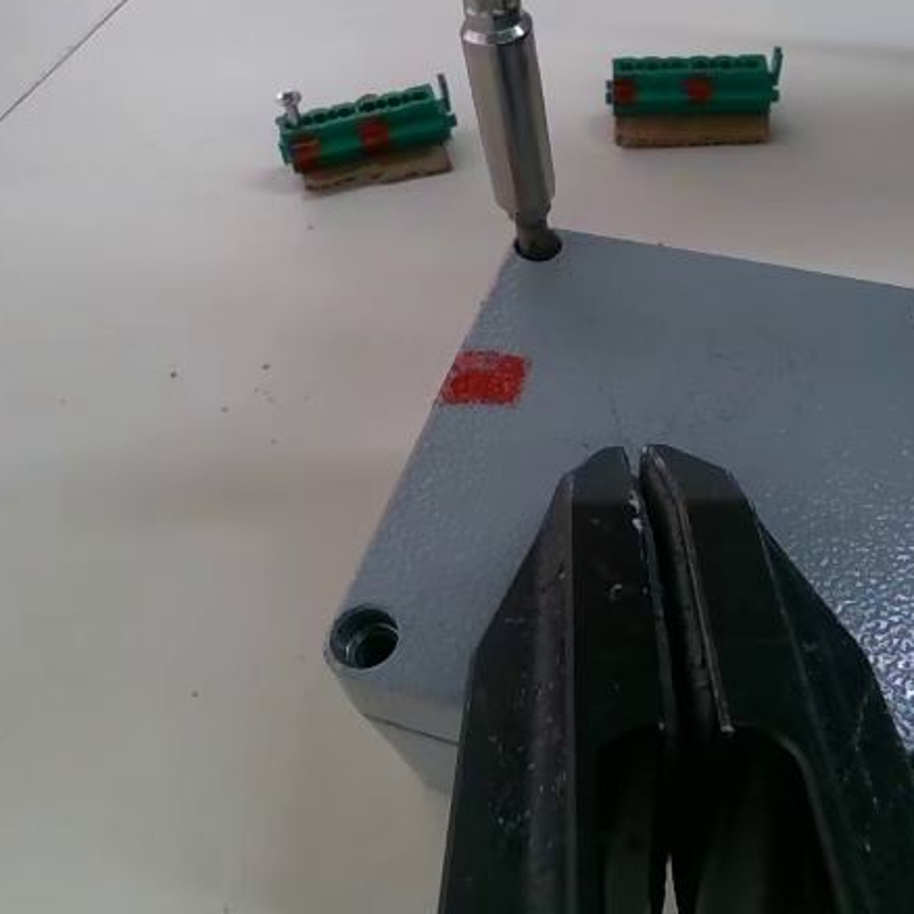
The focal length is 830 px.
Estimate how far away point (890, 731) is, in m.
0.060
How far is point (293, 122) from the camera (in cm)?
21.2
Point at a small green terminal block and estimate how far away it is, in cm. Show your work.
Position in the image: (403, 119)
Opposite edges: (280, 137), (449, 111)
Apparent size = √((449 − 280)² + (137 − 111)²) = 171 px
Physical size ≈ 4.5 cm
Distance from the camera = focal length × physical size ÷ apparent size = 830 × 4.5 ÷ 171 = 21.8 cm
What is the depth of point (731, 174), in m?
0.219
